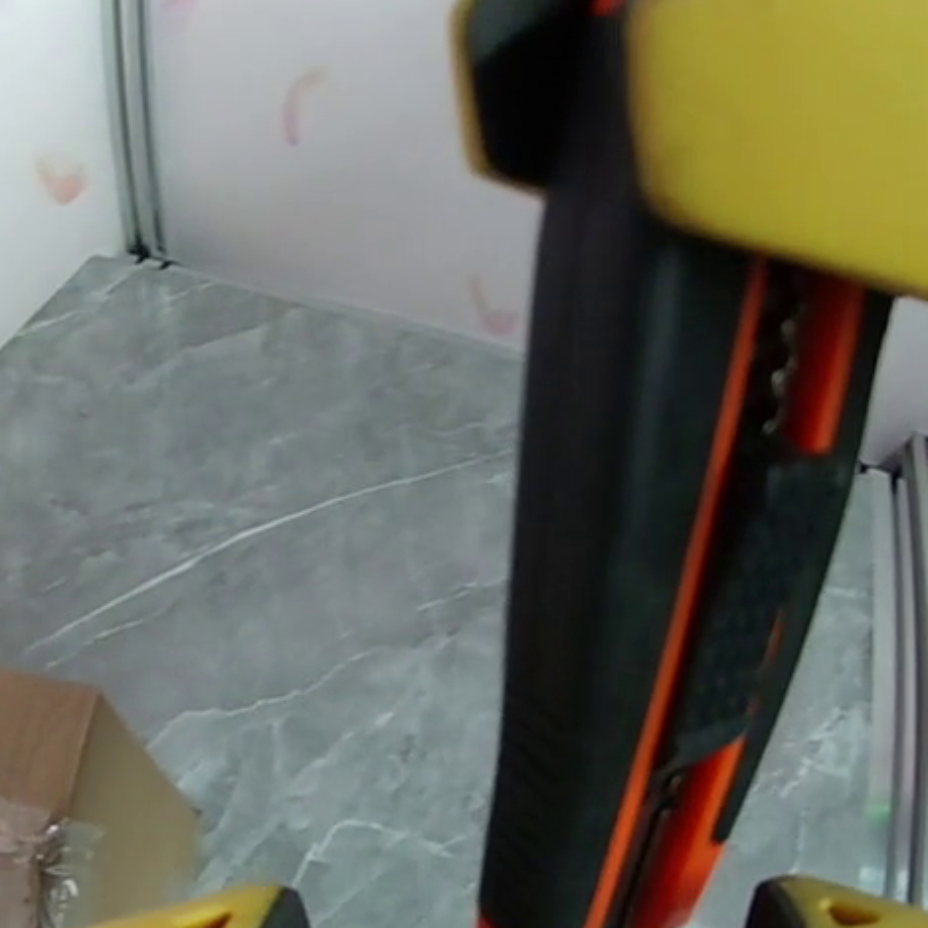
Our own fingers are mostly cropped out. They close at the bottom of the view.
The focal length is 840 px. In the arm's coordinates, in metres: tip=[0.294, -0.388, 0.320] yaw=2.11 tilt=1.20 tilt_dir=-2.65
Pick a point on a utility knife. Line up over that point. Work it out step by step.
Utility knife: at (653, 582)
Where the gripper would land: (558, 915)
Gap right in the picture ≈ 0.000 m
Gap up in the picture ≈ 0.015 m
Picture right, in the arm's axes = (cos(yaw), sin(yaw)) = (cos(2.11), sin(2.11)) = (-0.513, 0.858)
Picture up, in the arm's axes = (-sin(yaw), cos(yaw)) = (-0.858, -0.513)
Move = gap right · picture right + gap up · picture up = 0.000 · (-0.513, 0.858) + 0.015 · (-0.858, -0.513) = (-0.013, -0.008) m
New position = tip + move = (0.294, -0.388) + (-0.013, -0.008) = (0.281, -0.396) m
Length of the move = √((-0.013)² + (-0.008)²) = 0.015 m
Lined up before the move (within 0.02 m)? 0.015 < 0.02, so yes
